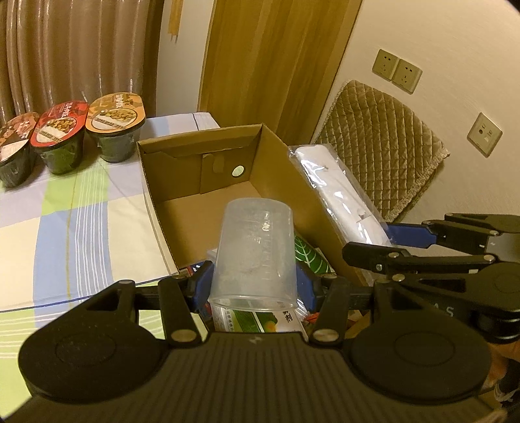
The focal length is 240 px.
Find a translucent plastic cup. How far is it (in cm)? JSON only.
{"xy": [255, 266], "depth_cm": 13.5}
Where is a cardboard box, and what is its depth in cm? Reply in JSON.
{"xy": [190, 184], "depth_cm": 40.5}
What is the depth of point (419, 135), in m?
0.53
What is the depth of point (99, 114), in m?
0.41
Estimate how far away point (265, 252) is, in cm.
14.0
